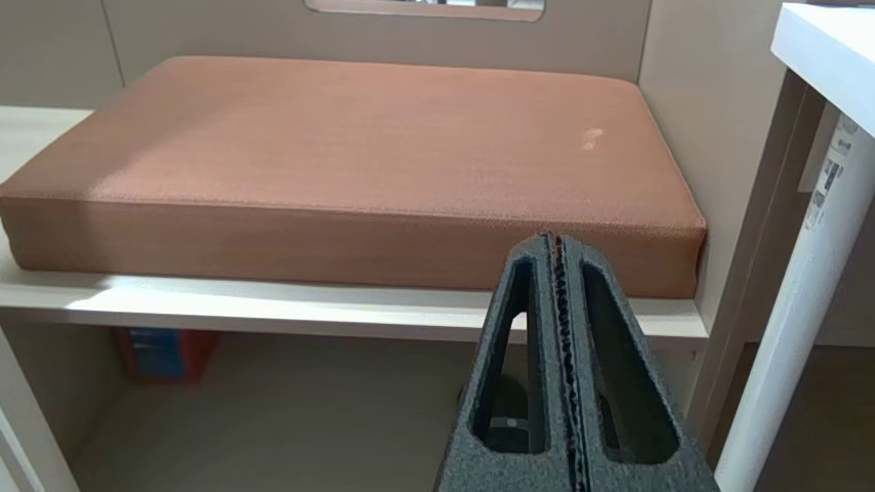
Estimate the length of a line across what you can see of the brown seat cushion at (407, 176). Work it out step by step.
Physical span ~ 64.4 cm
Edge pixels: (32, 158), (689, 190)
Apparent span = sqrt((689 - 32)**2 + (190 - 158)**2) = 658 px
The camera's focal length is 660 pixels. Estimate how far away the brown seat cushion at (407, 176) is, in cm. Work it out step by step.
Distance = focal length * physical span / apparent span = 660 * 64.4 / 658 = 64.6 cm
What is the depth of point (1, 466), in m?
0.584
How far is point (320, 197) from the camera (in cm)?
60.8
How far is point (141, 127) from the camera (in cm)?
70.5
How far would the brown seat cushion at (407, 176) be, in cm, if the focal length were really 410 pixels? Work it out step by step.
Distance = focal length * physical span / apparent span = 410 * 64.4 / 658 = 40.1 cm
